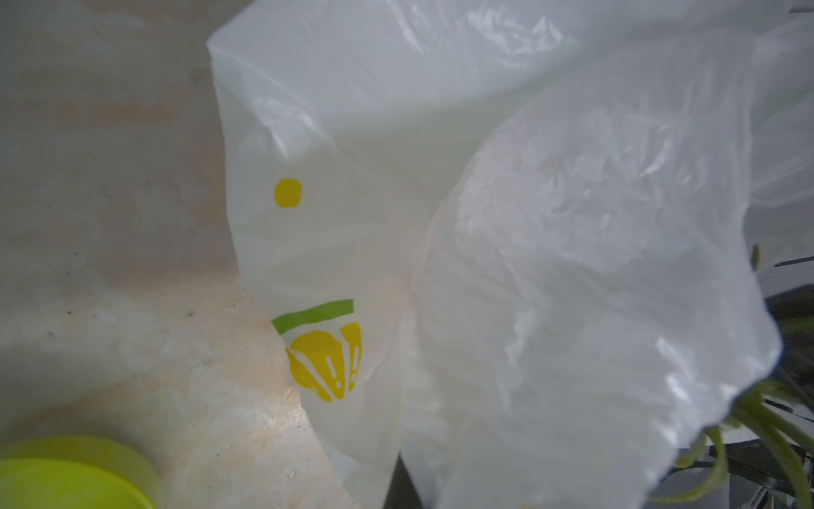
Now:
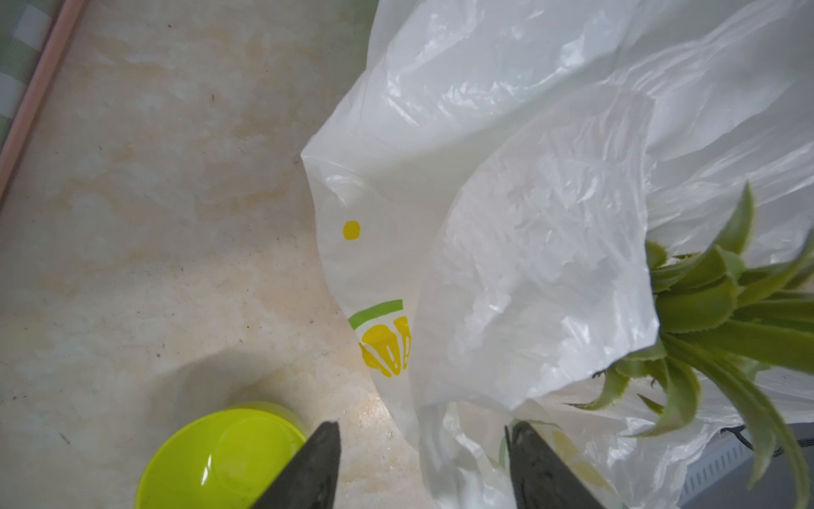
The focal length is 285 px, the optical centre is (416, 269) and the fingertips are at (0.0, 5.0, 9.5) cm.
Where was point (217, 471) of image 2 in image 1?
out of view
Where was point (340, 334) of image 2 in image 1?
[235, 335]
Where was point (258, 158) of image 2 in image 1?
[126, 51]
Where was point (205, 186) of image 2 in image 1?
[8, 65]
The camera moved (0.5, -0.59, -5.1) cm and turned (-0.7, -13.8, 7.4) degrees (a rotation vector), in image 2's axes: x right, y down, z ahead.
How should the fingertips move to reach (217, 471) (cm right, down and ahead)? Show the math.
Match in image 1: out of view, so can't triangulate
Estimated depth ≈ 22.6 cm
Right of the camera ≈ -15.9 cm
Down from the camera ≈ 15.0 cm
From the fingertips = (right, down, depth) − fingertips = (-15.9, 15.0, 22.6) − (0.0, 5.0, 9.5) = (-15.9, 10.0, 13.1) cm
Between the fingers? no
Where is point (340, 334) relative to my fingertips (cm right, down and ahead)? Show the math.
Match in image 1: (235, 335)
Lens distortion: small
With the camera's turn undone = (235, 335) rotated by (0.7, 13.8, -7.4) degrees = (328, 341)
Shift in x = 328 − 340 = -12 px
Pixels from centre = 328 − 416 = -88 px
Depth = (focal length × move right − pixels from centre × move ahead) / shift = (285 × 0.5 − (-88) × (-5.1)) / (-12) = (142.5 − 448.8) / (-12) = -306.3 / (-12) = 25.5 cm
Right of the camera ≈ -6.9 cm
Down from the camera ≈ 5.5 cm
From the fingertips = (right, down, depth) − fingertips = (-6.9, 5.5, 25.5) − (0.0, 5.0, 9.5) = (-6.9, 0.5, 16.0) cm
Between the fingers? no
